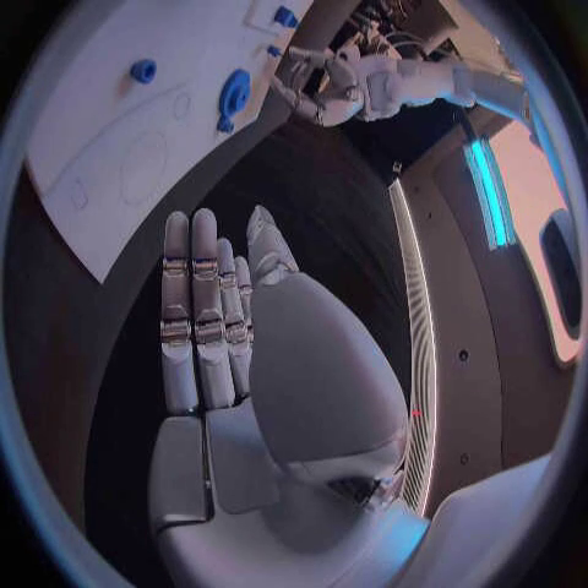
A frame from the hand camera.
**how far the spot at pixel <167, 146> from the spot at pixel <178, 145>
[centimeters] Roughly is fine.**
2 cm

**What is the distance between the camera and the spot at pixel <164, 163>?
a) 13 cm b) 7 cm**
a) 13 cm

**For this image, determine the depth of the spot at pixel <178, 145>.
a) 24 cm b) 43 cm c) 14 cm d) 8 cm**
c) 14 cm

